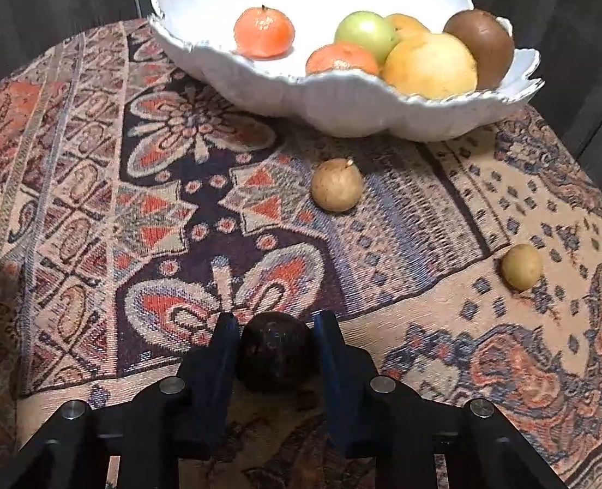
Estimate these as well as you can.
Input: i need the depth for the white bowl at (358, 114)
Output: about 5.5 in
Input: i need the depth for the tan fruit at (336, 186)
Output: about 6.0 in
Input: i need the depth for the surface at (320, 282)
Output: about 5.8 in
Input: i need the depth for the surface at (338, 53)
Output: about 7.0 in
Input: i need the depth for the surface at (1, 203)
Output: about 6.0 in
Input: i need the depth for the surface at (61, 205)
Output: about 6.2 in
